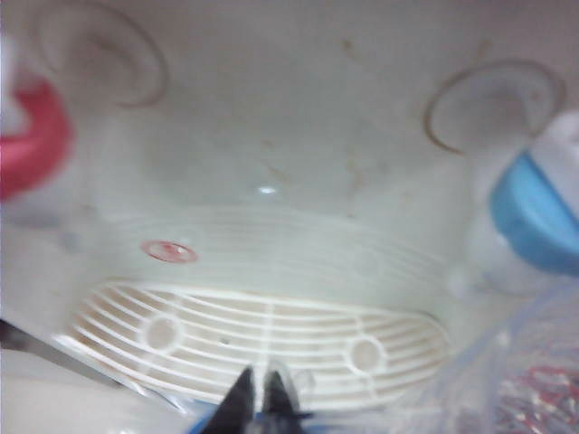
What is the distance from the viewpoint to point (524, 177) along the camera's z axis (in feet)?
0.23

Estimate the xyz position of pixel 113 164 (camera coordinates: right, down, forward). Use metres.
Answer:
(-0.064, -0.019, 0.145)

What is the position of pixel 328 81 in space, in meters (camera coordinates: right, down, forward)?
(0.008, -0.035, 0.105)

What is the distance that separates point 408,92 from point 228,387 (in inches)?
7.42

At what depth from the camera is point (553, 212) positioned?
0.216ft

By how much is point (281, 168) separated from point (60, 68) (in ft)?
0.22

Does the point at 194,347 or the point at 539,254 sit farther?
the point at 194,347

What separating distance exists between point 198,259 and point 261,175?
89mm

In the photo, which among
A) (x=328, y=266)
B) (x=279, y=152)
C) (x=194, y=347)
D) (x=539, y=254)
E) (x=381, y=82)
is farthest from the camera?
(x=194, y=347)

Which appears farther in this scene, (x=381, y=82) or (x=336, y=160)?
(x=336, y=160)

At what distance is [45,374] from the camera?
0.67 metres

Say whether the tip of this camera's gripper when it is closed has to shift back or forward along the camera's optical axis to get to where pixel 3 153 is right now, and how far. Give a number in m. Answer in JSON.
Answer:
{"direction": "back", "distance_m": 0.031}

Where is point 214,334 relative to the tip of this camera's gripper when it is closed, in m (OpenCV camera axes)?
(-0.039, 0.030, 0.147)

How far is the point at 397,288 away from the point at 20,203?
190 mm

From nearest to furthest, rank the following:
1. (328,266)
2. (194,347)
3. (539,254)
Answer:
(539,254) < (328,266) < (194,347)

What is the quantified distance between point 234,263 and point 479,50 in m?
0.16

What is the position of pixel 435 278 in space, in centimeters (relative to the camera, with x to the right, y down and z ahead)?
(7.0, 3.0, 20.9)

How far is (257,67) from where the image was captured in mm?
103

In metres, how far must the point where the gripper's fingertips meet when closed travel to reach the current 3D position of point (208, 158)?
0.07

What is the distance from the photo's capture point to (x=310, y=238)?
0.600ft

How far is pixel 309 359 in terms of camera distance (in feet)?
0.79

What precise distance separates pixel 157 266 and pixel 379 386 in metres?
0.14

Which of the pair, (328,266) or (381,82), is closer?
(381,82)

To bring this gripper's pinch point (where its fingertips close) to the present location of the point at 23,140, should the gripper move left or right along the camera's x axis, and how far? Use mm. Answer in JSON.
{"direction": "left", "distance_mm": 34}

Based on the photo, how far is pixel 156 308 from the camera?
24.5 centimetres

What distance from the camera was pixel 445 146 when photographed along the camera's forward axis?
0.12 metres

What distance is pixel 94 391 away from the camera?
0.66 m
